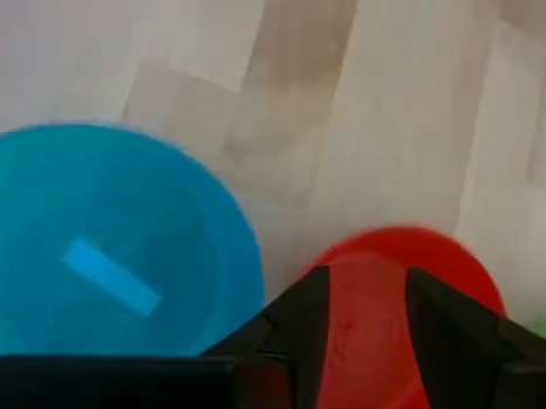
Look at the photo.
Which side of the frame should the arm head for if it wants to avoid the cyan bowl at (186, 236): right or left? Right.
If this photo were mirrored left to right, would the part of the red bowl at (389, 283) end up on the left half? Yes.
